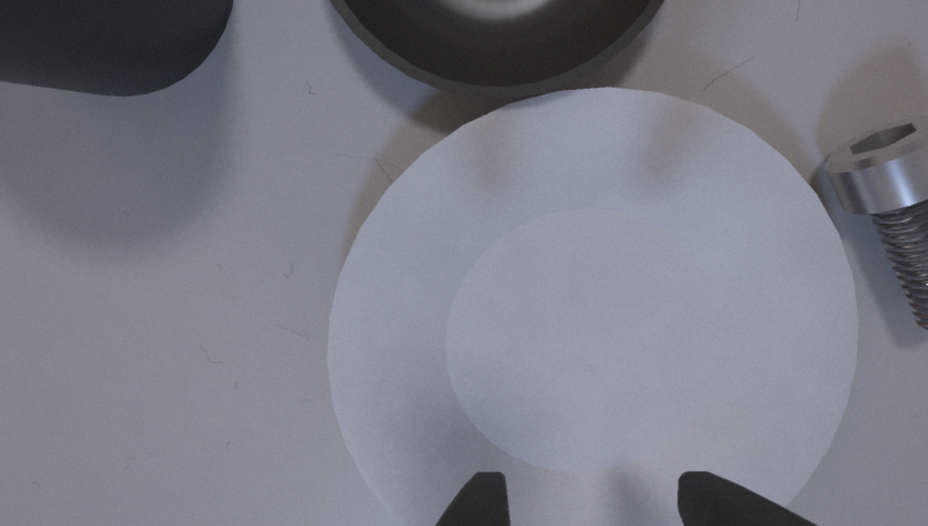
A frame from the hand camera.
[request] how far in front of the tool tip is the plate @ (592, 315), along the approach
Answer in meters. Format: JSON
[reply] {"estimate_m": 0.071}
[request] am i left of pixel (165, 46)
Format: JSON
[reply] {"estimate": false}
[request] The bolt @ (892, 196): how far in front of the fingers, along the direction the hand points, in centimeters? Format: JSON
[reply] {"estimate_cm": 5.1}
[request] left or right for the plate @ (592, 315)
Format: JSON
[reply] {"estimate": "right"}
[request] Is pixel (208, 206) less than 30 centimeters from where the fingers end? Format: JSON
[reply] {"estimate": true}
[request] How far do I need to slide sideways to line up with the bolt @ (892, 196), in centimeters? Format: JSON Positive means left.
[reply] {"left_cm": -8.7}
